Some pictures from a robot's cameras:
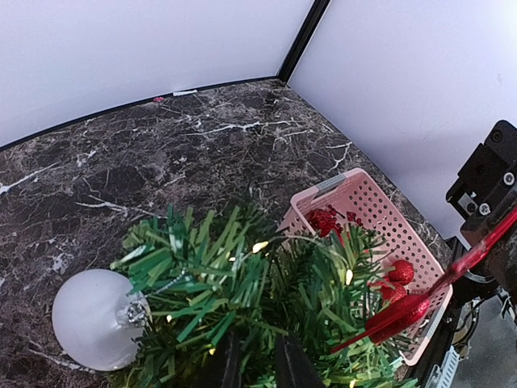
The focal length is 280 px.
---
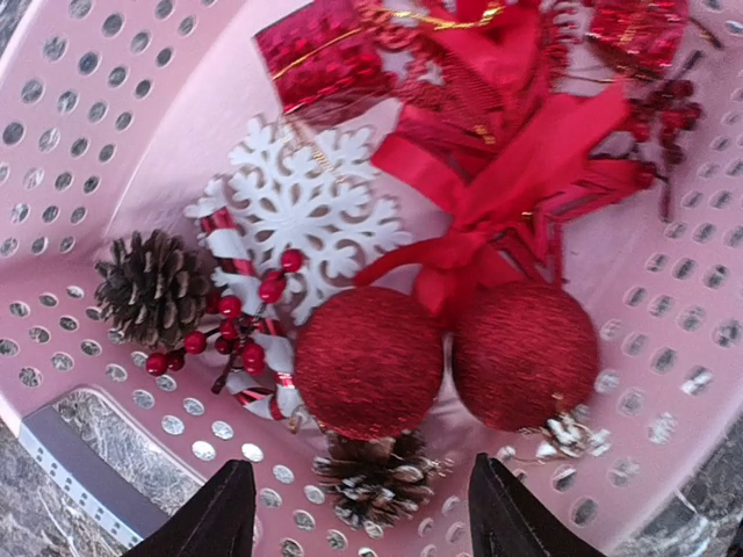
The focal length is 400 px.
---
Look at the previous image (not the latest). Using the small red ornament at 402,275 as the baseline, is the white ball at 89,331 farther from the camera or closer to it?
closer
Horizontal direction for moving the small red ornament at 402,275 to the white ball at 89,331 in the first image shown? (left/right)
left
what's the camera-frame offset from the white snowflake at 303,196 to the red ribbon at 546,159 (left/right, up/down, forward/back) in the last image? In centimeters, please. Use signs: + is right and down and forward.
(8.4, -1.0, -2.2)
